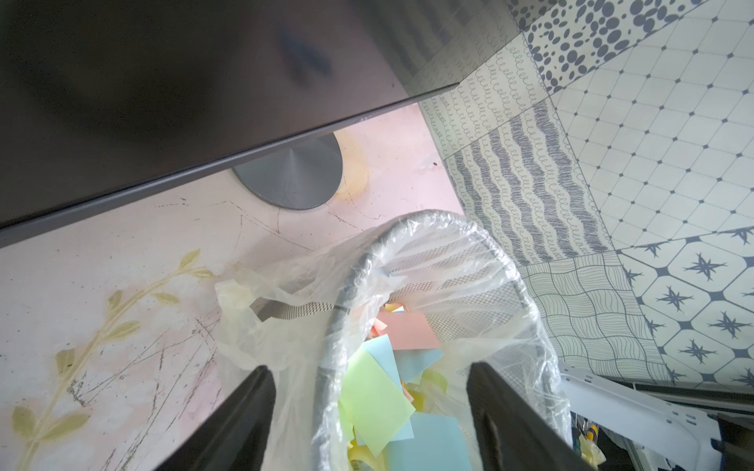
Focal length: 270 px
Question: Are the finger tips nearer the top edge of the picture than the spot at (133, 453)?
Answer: yes

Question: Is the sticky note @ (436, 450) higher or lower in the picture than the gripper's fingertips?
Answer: lower

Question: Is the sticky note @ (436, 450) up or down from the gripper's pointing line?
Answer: down

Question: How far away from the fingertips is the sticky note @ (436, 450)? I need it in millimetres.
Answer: 192 mm

